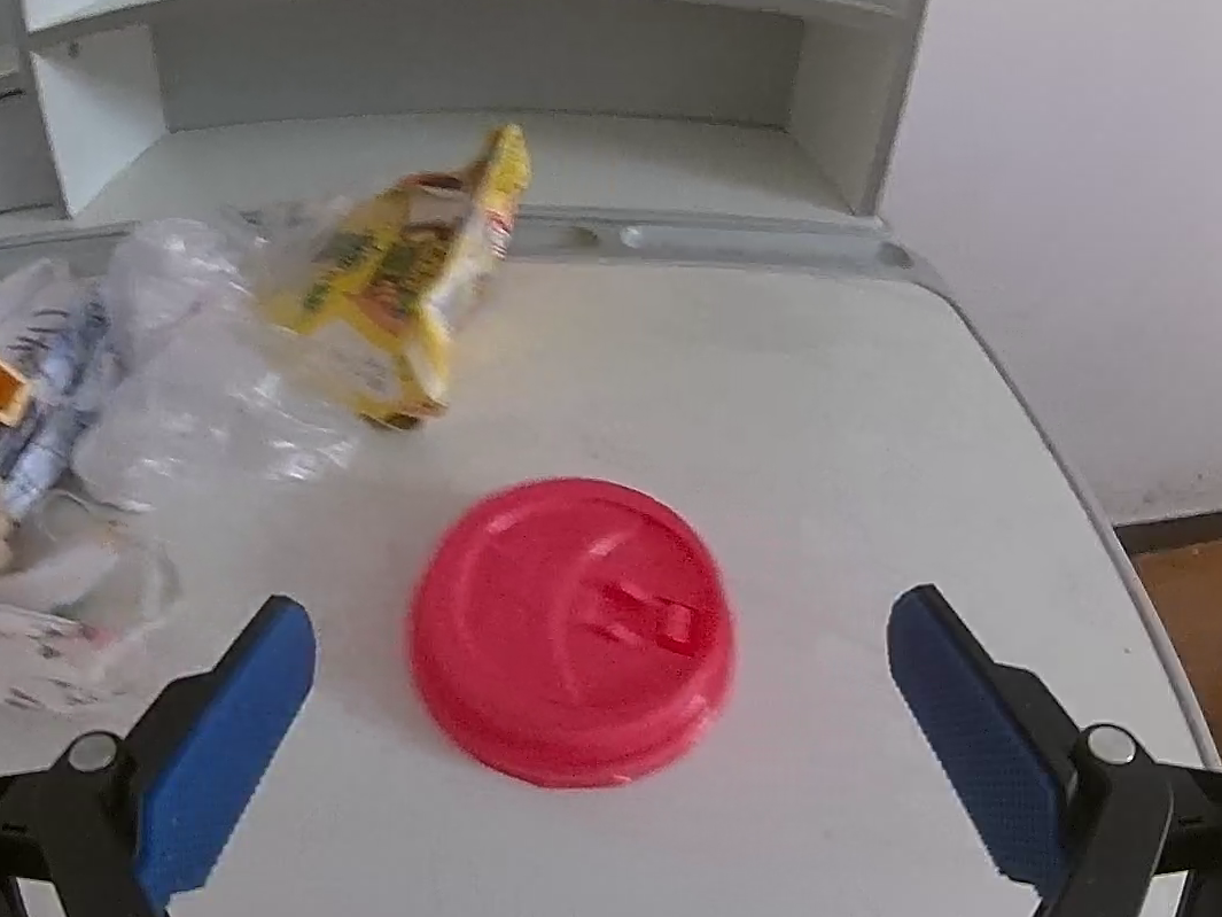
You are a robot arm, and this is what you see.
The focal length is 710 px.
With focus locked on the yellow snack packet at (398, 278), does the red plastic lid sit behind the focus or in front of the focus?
in front of the focus
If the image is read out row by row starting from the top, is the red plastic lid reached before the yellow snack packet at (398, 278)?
no
